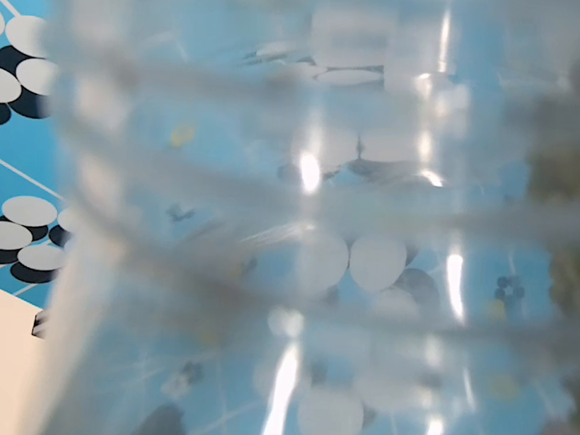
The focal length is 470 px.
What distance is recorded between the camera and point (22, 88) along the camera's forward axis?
0.487 meters

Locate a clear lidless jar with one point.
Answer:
(385, 218)

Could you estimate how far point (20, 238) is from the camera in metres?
0.673

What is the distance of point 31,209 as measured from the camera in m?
0.629

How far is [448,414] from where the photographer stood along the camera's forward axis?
0.842 feet

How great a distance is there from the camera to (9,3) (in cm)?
41.4

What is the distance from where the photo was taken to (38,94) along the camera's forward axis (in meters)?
0.494

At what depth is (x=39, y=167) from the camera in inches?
22.71

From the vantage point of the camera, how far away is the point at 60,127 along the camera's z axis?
1.203 ft
